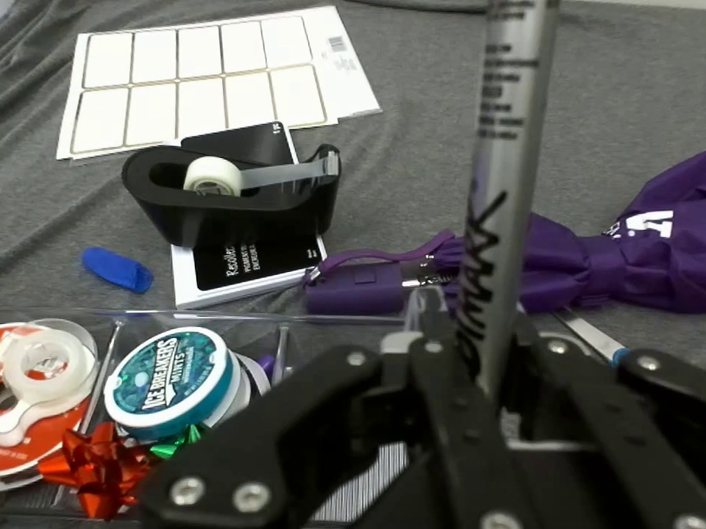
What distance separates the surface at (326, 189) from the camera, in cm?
40.3 cm

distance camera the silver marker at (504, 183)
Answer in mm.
118 mm

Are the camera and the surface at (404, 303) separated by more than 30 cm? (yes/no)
Yes

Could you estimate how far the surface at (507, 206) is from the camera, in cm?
11.9 cm

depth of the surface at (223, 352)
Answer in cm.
34.1 cm

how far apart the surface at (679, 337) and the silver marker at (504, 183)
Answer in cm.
36.9 cm

